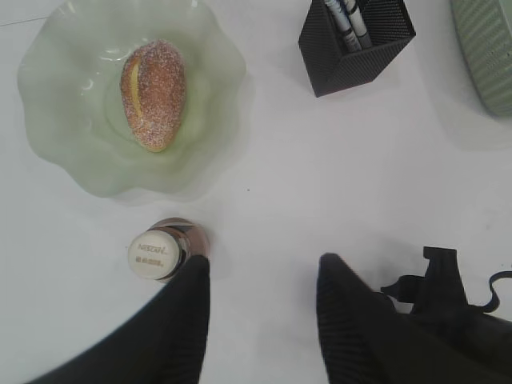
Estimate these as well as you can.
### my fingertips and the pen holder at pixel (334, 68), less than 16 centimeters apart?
Nope

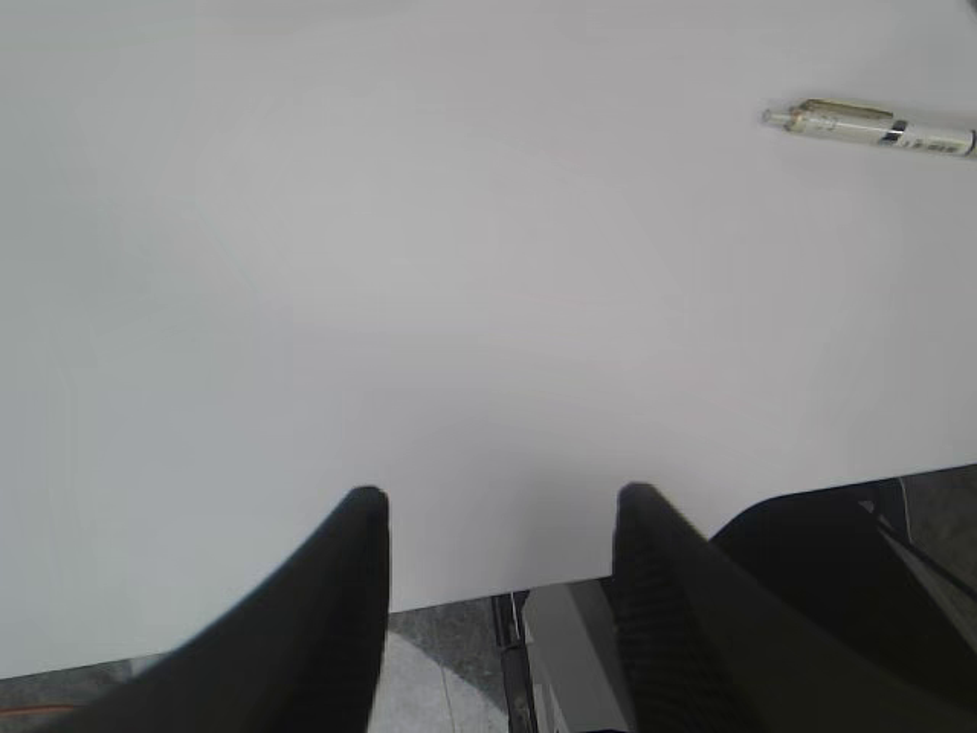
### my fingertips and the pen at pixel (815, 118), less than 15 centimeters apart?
Nope

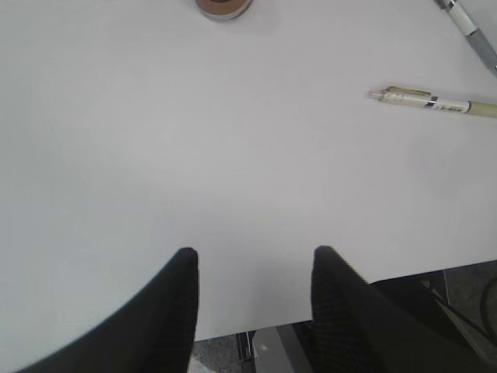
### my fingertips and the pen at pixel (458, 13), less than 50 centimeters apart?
Yep

